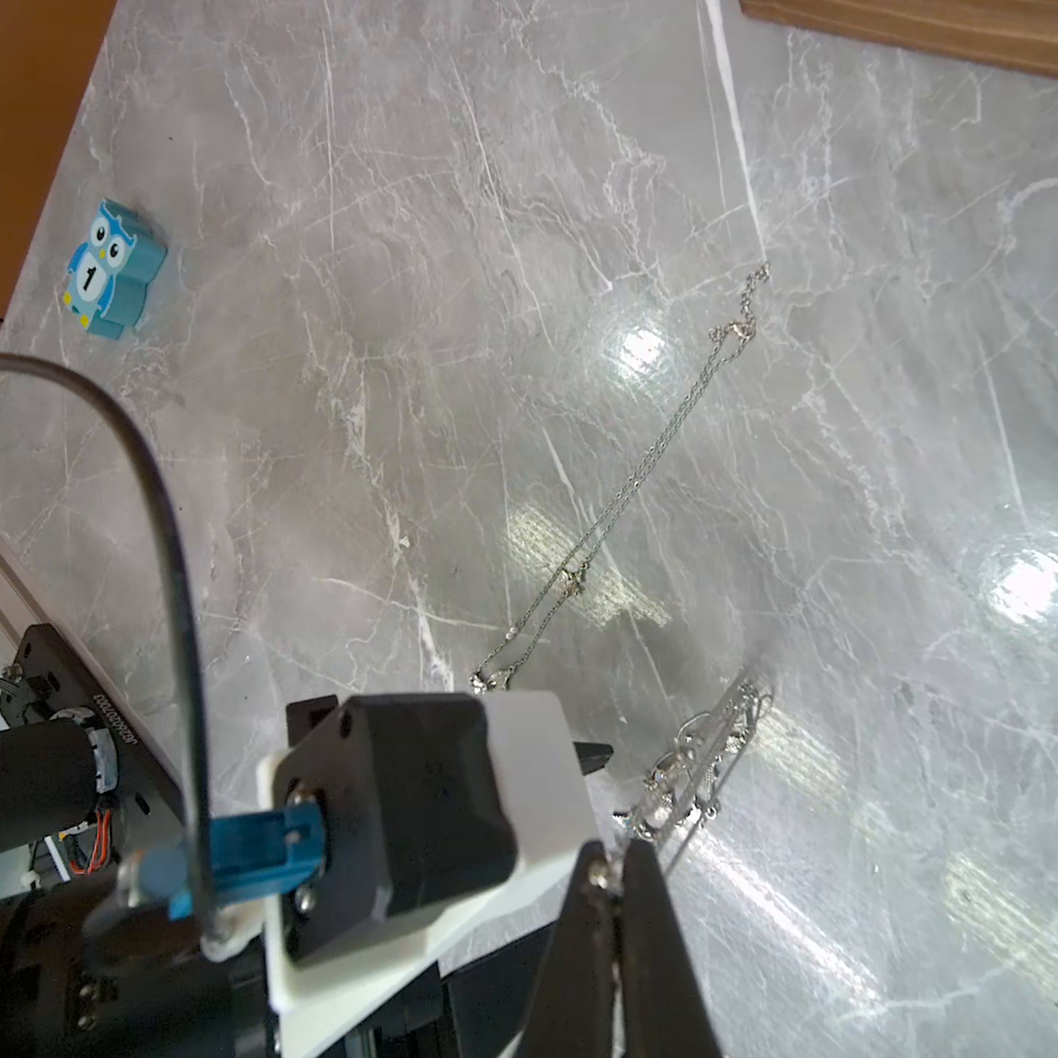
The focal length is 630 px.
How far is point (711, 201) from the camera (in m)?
0.27
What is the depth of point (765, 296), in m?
0.26
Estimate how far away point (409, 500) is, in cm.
32.1
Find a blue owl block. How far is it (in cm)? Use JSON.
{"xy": [120, 262], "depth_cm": 39.0}
